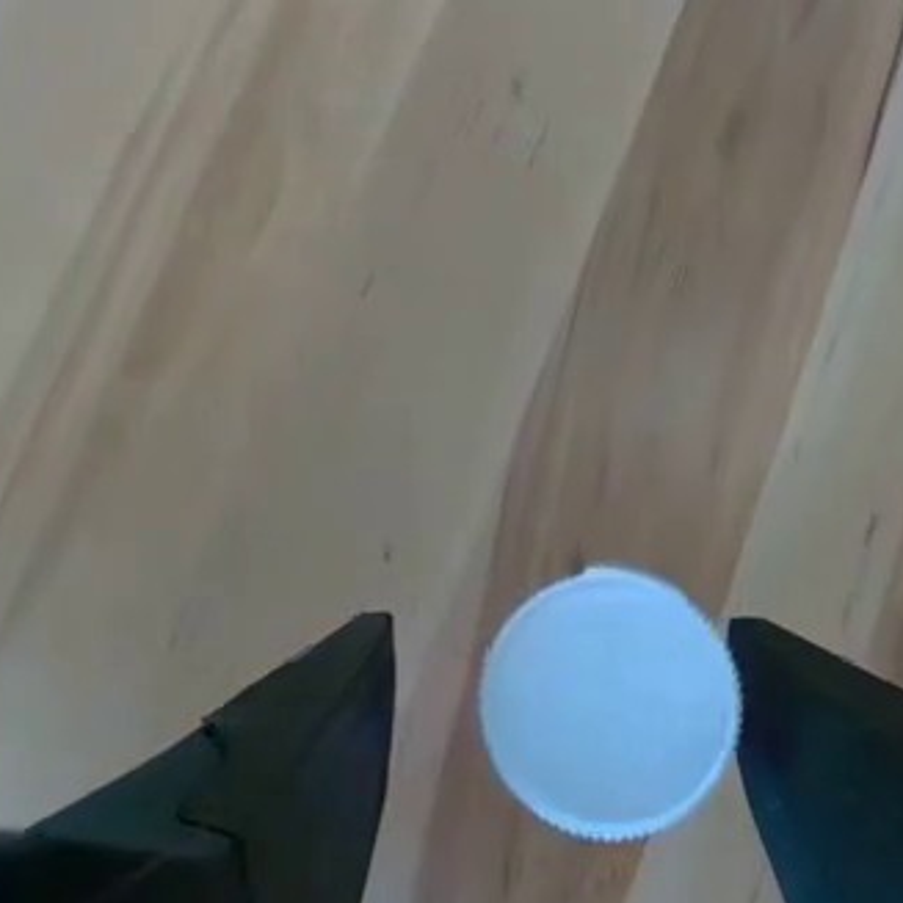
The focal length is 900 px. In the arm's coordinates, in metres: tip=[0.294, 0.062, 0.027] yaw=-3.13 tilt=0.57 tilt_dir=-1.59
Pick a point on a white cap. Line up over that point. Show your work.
White cap: at (611, 702)
Spot straight below the gripper: (577, 660)
Error right in the image ≈ 0.002 m
Error up in the image ≈ -0.005 m
Image right, in the arm's axes = (cos(yaw), sin(yaw)) = (cos(-3.13), sin(-3.13)) = (-1.000, -0.012)
Image up, in the arm's axes = (-sin(yaw), cos(yaw)) = (0.012, -1.000)
Move = error right × image right + error up × image up = 0.002 × (-1.000, -0.012) + (-0.005) × (0.012, -1.000) = (-0.002, 0.005) m
Goal = tip + move = (0.294, 0.062) + (-0.002, 0.005) = (0.292, 0.067) m
Length of the move = √((-0.002)² + 0.005²) = 0.005 m
Lined up to begin with (within 0.02 m)? 0.005 < 0.02, so yes
